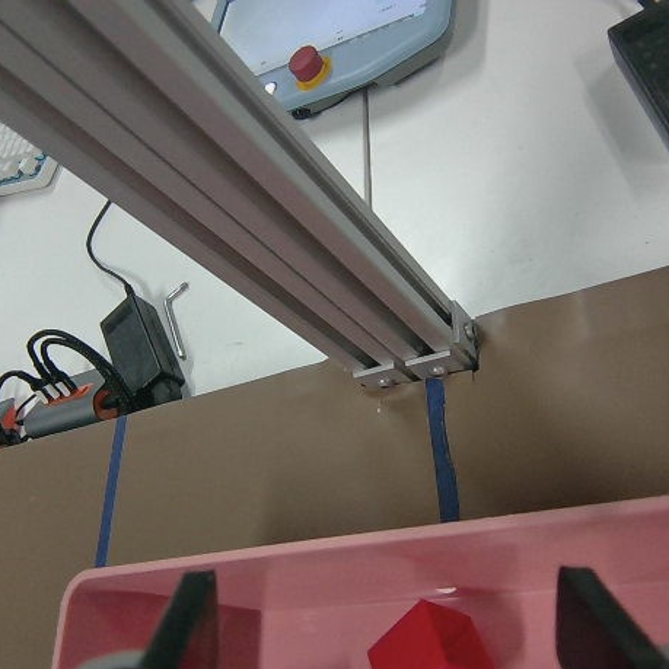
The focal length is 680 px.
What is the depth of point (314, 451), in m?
0.390
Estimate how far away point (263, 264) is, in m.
0.267
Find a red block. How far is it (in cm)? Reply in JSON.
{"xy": [426, 658], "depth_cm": 28.1}
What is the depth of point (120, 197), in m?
0.229
